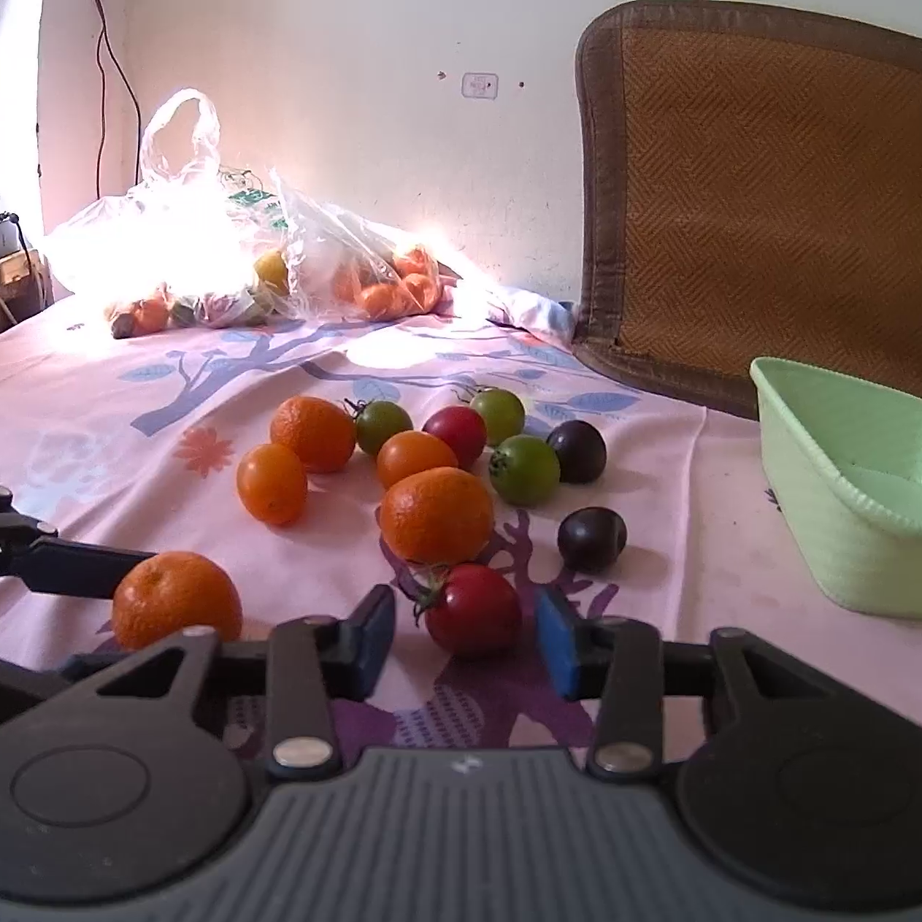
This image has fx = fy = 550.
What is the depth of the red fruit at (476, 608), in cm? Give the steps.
Physical span ≈ 2.5 cm
Endpoints: (427, 628), (516, 594)
Apparent span = √((516 - 427)² + (628 - 594)²) = 95 px
Depth = focal length · physical span / apparent span = 550 · 2.5 / 95 = 14.5 cm
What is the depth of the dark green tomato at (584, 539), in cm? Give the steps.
Physical span ≈ 2.4 cm
Endpoints: (557, 539), (627, 539)
Apparent span = 627 - 557 = 70 px
Depth = focal length · physical span / apparent span = 550 · 2.4 / 70 = 18.9 cm
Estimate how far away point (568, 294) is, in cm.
41.9
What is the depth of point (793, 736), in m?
0.053
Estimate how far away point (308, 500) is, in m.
0.203
